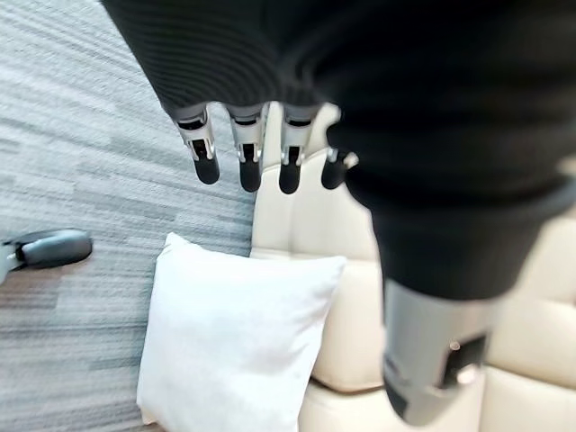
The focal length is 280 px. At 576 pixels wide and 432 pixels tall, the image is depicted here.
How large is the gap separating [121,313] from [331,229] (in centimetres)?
44.7

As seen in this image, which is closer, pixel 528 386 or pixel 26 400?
pixel 26 400

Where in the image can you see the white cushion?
(229, 342)

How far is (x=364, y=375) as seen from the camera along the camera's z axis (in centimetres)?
42.6

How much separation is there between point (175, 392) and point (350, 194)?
0.54 meters

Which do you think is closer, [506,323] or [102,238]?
[102,238]

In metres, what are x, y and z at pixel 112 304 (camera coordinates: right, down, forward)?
(-0.351, 0.141, 0.554)

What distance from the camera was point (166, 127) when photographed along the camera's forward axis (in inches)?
23.38

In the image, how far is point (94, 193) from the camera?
0.53m

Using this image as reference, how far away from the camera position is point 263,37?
5.9 centimetres

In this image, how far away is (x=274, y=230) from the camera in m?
0.61

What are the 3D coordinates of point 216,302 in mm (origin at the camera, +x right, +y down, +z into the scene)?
(-119, 110, 439)

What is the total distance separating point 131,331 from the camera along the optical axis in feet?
1.88

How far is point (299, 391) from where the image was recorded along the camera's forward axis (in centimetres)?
37.3

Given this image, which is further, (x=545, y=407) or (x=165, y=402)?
(x=545, y=407)

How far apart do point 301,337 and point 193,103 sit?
34.1 cm

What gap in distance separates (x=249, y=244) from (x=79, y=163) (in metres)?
0.38

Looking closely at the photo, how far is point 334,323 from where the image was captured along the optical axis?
42.1 centimetres
